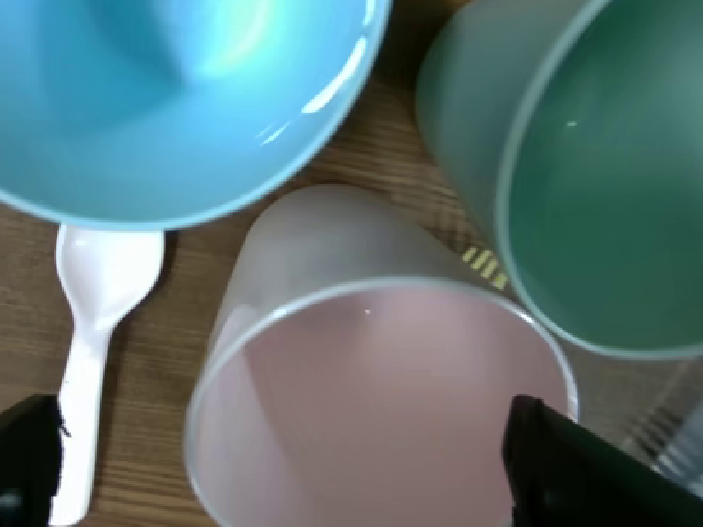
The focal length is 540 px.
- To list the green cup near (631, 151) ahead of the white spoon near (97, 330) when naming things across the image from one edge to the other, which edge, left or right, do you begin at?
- right
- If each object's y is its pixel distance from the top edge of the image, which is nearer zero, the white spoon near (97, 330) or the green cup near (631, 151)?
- the green cup
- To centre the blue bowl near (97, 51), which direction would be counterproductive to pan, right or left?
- right
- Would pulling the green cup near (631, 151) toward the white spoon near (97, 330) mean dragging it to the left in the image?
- yes
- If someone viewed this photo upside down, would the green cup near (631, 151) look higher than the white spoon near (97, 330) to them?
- no
